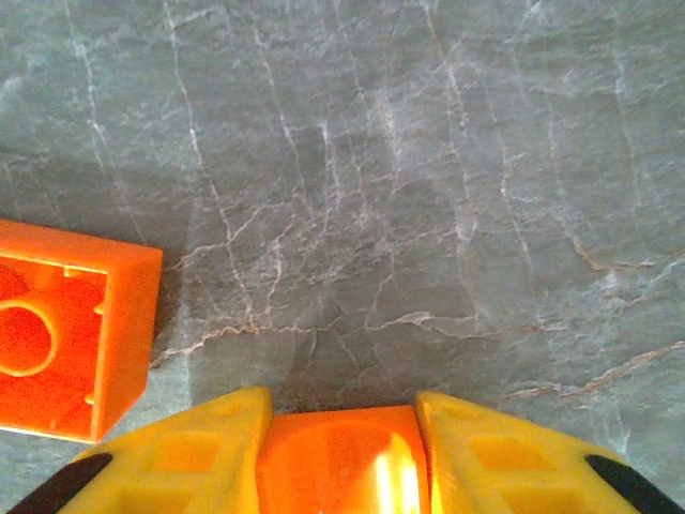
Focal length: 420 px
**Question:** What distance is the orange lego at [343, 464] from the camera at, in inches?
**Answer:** 3.2

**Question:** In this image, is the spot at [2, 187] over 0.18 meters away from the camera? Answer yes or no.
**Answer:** No

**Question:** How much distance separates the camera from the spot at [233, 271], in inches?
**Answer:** 3.5

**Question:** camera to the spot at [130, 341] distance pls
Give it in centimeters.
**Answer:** 7.8

